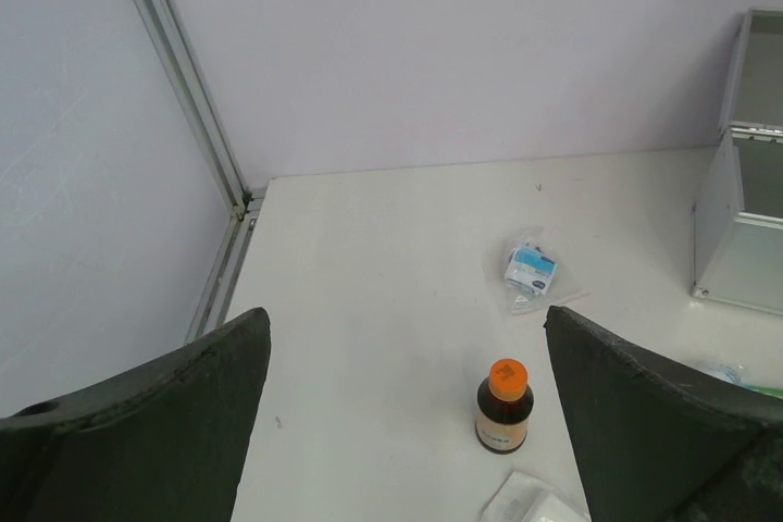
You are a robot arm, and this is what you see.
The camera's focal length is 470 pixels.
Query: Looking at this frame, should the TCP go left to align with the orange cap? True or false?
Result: false
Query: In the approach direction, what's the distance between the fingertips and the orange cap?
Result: 2.9 in
